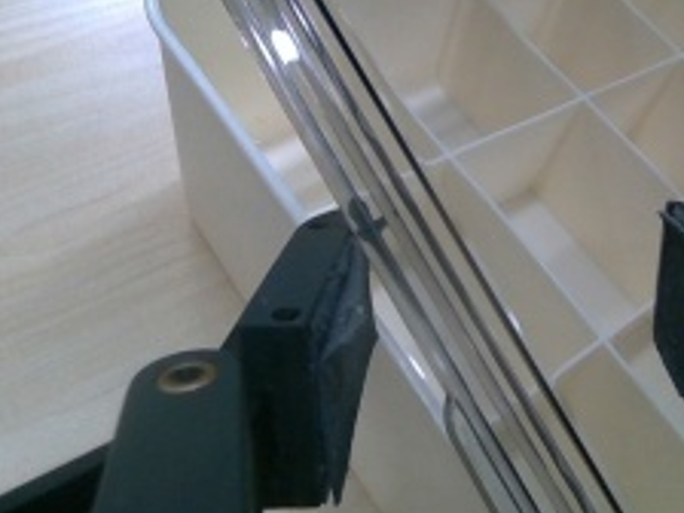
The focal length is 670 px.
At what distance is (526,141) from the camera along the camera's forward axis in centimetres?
19.9

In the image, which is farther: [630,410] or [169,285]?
[169,285]

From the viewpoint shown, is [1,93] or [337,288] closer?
[337,288]

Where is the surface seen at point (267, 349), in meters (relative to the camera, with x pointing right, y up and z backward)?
(-0.008, -0.010, -0.074)

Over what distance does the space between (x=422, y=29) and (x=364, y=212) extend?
16.3cm

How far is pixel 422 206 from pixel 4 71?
19.7 centimetres

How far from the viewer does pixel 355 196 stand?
0.292 ft

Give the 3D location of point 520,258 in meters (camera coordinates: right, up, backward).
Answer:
(0.047, -0.001, -0.170)

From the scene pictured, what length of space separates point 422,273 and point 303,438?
0.081ft

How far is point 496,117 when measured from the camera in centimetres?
23.4

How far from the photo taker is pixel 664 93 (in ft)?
0.761

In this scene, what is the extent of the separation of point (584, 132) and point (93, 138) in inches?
6.21

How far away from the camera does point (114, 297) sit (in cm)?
19.7

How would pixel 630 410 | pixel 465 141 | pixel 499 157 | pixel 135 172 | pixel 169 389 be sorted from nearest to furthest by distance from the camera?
pixel 169 389 → pixel 630 410 → pixel 499 157 → pixel 135 172 → pixel 465 141

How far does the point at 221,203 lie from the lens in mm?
175

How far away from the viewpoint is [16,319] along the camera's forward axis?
0.190 metres

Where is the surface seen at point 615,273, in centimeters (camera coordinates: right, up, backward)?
(9.3, -0.6, -21.6)

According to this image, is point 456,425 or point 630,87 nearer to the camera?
point 456,425

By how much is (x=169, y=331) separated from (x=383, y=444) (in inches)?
3.04

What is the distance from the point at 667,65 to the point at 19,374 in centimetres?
22.2

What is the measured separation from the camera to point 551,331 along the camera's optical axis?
0.168 meters

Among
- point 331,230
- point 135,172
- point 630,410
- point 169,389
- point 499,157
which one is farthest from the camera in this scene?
point 135,172

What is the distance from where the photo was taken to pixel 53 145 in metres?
0.221
